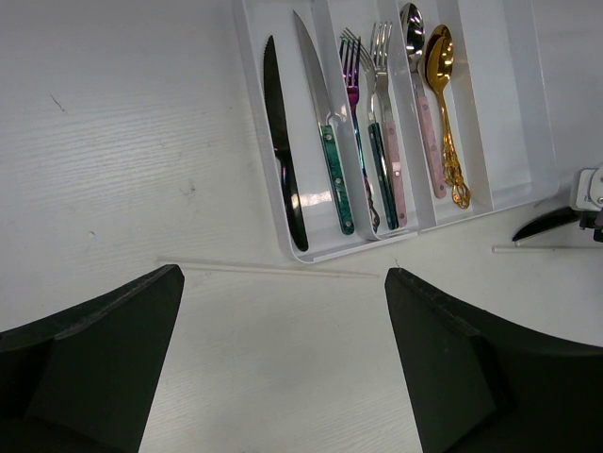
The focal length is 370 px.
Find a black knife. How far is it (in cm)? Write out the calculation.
Pixel: (273, 93)
Edge pixels: (265, 49), (299, 248)
Span in the image = sqrt((299 - 265)^2 + (248 - 49)^2) = 202 px
Real span ≈ 20.0 cm
Distance = focal length * real span / span in the image = 370 * 20.0 / 202 = 36.6 cm
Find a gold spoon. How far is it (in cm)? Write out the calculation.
Pixel: (440, 60)
Edge pixels: (437, 39), (456, 203)
Span in the image = sqrt((456 - 437)^2 + (203 - 39)^2) = 165 px
Real span ≈ 18.2 cm
Distance = focal length * real span / span in the image = 370 * 18.2 / 165 = 40.8 cm
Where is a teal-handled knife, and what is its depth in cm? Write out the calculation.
Pixel: (315, 75)
Edge pixels: (303, 22), (350, 233)
Span in the image = sqrt((350 - 303)^2 + (233 - 22)^2) = 216 px
Real span ≈ 22.1 cm
Distance = focal length * real span / span in the image = 370 * 22.1 / 216 = 37.9 cm
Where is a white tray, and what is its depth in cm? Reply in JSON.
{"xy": [499, 120], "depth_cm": 45.4}
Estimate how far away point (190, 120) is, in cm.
34.7
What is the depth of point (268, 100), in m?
0.36
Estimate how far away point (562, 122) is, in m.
0.48
